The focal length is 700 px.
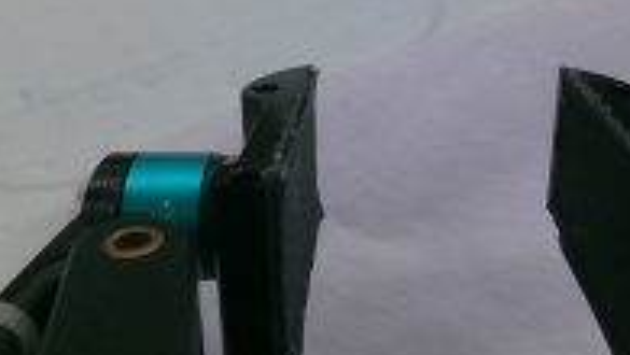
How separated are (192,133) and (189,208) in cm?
8.8

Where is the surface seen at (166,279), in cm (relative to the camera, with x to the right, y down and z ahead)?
(-1.3, 0.9, 6.7)

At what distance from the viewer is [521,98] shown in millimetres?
191

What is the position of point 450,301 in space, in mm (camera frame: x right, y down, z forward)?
(29, 26, 152)

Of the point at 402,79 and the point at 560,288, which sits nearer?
the point at 560,288

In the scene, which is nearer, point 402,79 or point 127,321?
point 127,321

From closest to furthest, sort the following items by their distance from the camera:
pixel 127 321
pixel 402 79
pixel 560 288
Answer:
pixel 127 321
pixel 560 288
pixel 402 79

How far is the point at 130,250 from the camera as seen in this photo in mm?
72

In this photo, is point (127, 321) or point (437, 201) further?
point (437, 201)

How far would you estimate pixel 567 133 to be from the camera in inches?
4.03

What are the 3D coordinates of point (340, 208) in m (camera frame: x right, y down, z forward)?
(0.006, 0.007, 0.161)

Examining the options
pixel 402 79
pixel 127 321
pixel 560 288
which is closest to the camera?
pixel 127 321

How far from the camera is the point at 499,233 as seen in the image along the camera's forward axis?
163 millimetres

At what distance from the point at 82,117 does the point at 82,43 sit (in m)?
0.024

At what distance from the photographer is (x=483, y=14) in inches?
8.25

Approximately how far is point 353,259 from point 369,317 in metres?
0.013

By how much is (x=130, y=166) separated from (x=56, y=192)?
0.252 ft

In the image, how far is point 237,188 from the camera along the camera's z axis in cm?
7.5

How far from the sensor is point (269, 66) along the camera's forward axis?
183 millimetres

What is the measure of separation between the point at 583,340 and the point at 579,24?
108 millimetres

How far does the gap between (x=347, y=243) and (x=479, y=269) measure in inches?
1.19

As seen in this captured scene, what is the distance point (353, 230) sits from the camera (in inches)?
6.24

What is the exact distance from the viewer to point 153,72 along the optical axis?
17.6 centimetres
